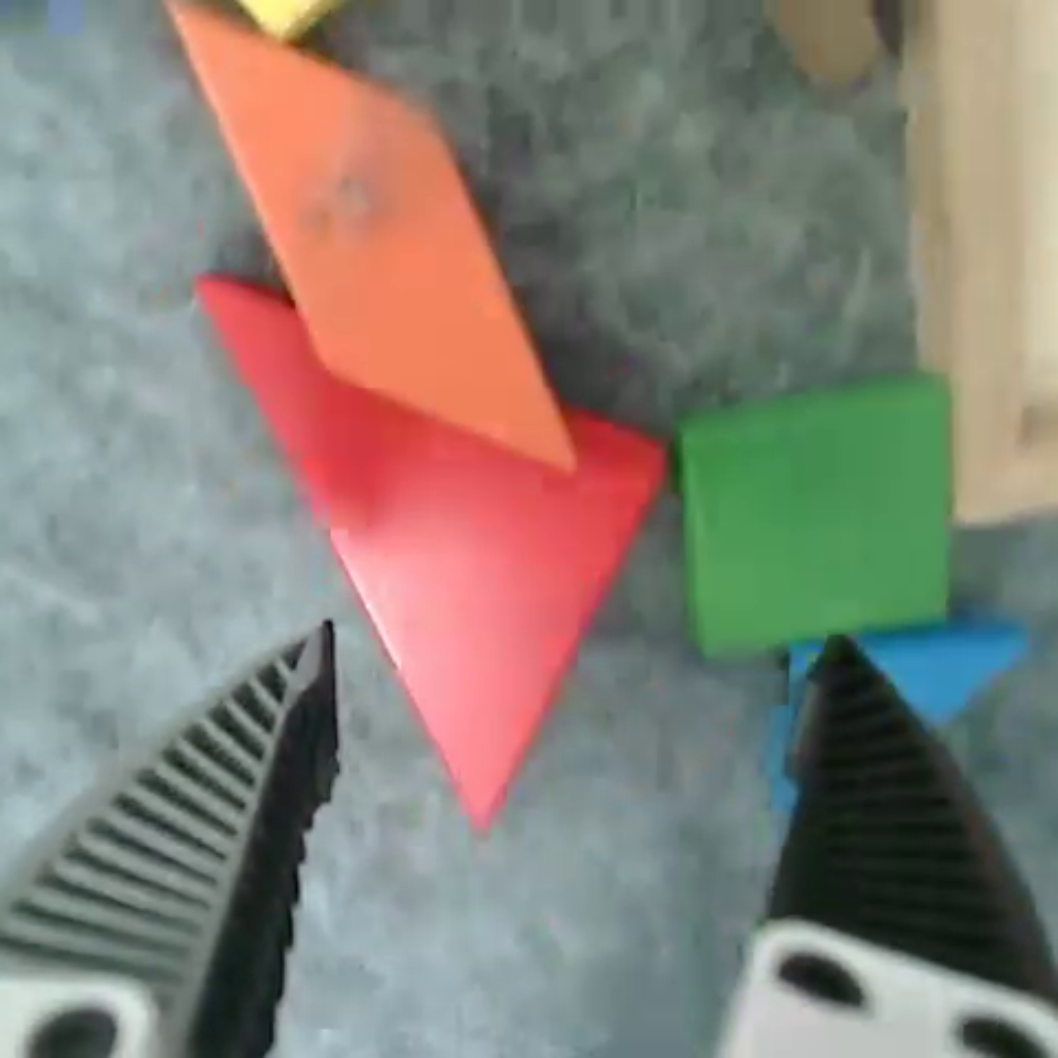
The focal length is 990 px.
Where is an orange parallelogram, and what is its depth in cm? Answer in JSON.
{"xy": [382, 232], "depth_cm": 12.5}
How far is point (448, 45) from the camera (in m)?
0.13
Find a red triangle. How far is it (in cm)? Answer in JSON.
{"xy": [470, 560], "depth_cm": 13.9}
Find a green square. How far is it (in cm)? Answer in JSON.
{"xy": [814, 510], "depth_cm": 14.0}
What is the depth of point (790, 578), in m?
0.14
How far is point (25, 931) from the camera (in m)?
0.08
